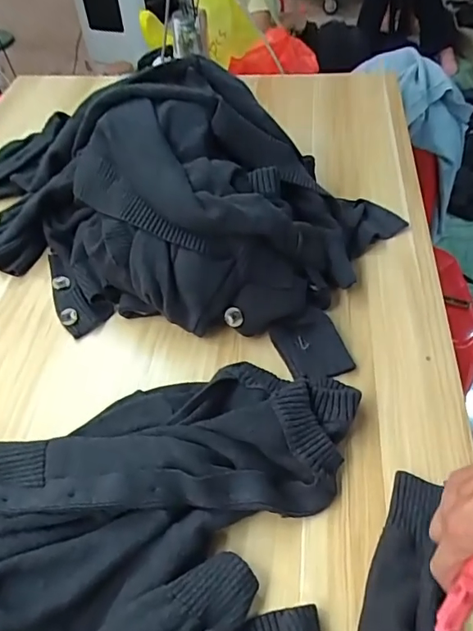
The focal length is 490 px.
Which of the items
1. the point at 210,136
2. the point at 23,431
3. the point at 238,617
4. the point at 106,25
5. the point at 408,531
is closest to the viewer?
the point at 238,617

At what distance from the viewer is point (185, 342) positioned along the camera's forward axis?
2.264ft

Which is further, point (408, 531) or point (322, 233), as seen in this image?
point (322, 233)

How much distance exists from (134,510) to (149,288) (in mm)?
291

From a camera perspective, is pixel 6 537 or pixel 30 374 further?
pixel 30 374

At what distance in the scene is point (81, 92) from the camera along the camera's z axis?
128.3cm

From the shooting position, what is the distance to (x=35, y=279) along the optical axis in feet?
2.586

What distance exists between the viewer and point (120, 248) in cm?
66.7

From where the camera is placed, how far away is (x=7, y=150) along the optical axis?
3.183 feet

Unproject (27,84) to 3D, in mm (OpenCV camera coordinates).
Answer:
(-525, -576, 1264)

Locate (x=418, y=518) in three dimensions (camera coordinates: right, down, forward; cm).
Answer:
(19.2, 21.3, 49.9)

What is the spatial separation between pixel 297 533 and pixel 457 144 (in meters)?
1.364

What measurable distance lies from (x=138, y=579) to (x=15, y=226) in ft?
1.976

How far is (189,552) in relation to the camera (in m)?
0.461

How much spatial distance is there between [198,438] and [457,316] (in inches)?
27.19

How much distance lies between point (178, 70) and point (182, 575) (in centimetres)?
68.1

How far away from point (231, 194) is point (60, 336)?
0.324 metres

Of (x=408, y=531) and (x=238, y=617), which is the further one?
(x=408, y=531)

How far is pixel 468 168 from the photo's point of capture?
2155 mm

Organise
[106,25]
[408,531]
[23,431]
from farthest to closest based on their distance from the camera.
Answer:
[106,25]
[23,431]
[408,531]

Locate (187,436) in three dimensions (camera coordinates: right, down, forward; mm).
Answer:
(-54, 131, 518)

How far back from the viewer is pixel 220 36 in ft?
4.255

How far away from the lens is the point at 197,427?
0.524 metres
